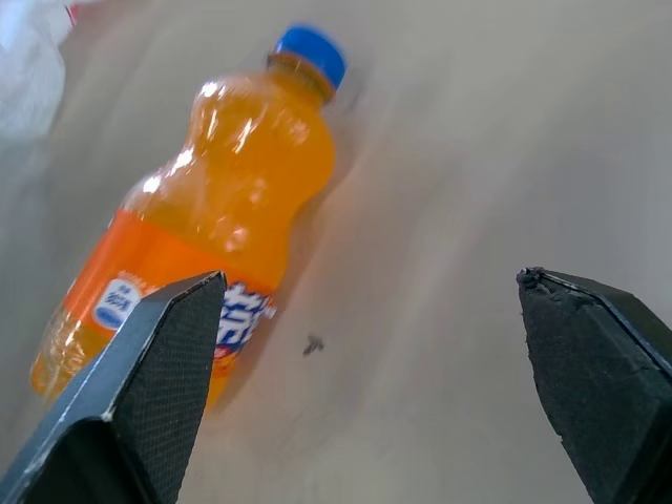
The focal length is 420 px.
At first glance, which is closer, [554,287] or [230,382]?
[554,287]

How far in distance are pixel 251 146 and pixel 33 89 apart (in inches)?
11.03

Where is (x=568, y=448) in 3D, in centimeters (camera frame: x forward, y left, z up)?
(7.8, -4.5, -3.8)

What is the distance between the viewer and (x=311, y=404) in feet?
0.47

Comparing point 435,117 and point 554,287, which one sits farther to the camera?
point 435,117

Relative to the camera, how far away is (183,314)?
0.252 feet

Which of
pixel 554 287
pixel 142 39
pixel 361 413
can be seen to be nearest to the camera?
pixel 554 287

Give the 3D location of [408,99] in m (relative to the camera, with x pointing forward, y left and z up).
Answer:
(0.167, -0.032, 0.061)

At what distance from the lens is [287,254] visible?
0.16m

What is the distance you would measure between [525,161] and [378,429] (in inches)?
3.98

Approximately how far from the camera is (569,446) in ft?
0.26

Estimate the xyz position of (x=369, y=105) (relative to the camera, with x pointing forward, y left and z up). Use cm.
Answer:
(17.2, -1.6, 6.1)

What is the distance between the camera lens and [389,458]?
12.7 centimetres

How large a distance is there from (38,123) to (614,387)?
0.37m

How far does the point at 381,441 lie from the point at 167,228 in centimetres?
9.8

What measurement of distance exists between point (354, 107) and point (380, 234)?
2.31 inches

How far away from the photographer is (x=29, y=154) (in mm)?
292

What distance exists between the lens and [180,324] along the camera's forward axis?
2.95 inches

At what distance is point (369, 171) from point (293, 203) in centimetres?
3.2

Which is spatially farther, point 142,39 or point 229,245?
point 142,39

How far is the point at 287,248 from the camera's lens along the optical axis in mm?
162

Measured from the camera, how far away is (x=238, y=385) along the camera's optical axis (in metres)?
0.16

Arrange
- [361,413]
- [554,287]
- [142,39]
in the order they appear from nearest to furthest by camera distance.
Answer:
1. [554,287]
2. [361,413]
3. [142,39]
